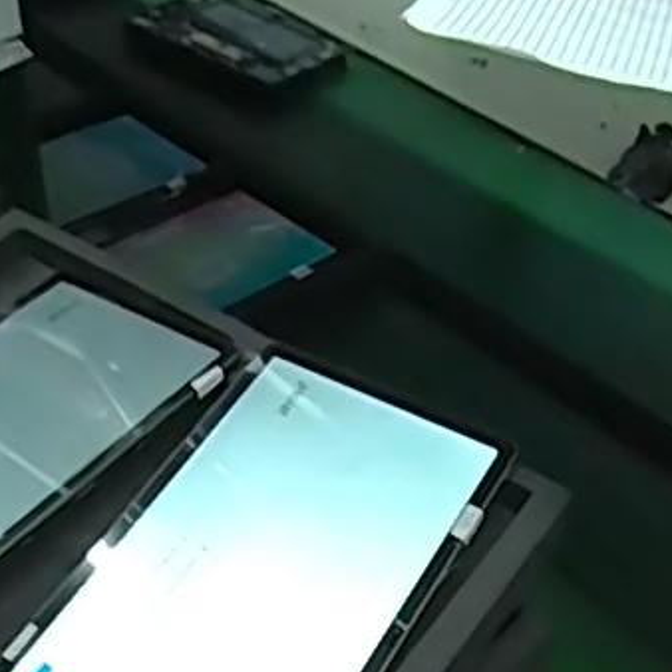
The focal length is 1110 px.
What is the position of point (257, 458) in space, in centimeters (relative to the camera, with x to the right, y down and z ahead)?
(-4.3, 6.7, 61.2)

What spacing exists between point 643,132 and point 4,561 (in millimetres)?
369

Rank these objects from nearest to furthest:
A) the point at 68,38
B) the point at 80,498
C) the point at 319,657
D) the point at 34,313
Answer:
1. the point at 319,657
2. the point at 80,498
3. the point at 34,313
4. the point at 68,38

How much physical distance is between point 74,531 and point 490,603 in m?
0.22

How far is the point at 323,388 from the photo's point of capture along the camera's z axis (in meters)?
0.64

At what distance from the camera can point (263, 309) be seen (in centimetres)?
109.3

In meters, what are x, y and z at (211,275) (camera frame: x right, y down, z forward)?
(-0.119, -0.058, 1.083)

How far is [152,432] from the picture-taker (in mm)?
625

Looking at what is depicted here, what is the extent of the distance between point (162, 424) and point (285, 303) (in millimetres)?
490

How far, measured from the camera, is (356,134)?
1.66 meters

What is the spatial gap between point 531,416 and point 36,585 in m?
0.89

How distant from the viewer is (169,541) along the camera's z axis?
1.921 feet

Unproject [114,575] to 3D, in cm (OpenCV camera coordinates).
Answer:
(-11.4, 12.3, 57.3)

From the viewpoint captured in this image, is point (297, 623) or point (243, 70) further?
point (243, 70)

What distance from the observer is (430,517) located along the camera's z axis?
1.887 ft

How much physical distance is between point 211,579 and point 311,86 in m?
1.12

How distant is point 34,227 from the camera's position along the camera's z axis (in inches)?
30.56

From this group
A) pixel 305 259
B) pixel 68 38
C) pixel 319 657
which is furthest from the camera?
pixel 68 38

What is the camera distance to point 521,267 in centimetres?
178.8

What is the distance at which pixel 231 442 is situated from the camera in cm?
62.2

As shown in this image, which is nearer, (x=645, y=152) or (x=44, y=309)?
(x=645, y=152)

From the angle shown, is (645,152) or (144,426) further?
(144,426)

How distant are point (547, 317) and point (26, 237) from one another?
3.519 ft
